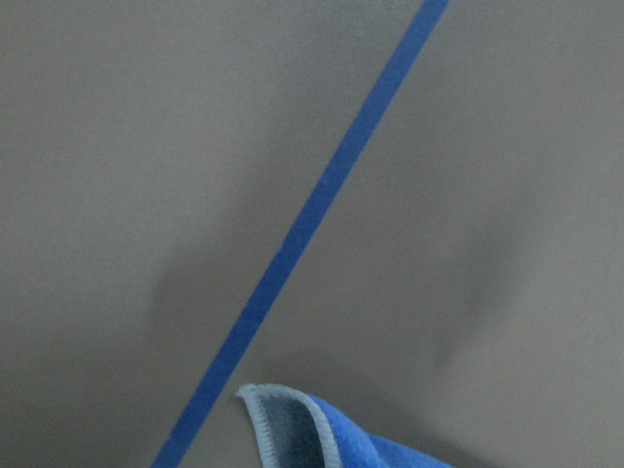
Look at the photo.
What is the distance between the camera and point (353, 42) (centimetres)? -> about 19.2 cm
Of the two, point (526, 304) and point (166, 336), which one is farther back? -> point (526, 304)
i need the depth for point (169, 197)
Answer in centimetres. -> about 18.2 cm
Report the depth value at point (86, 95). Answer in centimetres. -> about 17.3 cm
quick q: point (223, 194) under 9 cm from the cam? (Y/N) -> N
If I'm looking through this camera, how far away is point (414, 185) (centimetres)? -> about 20.2 cm
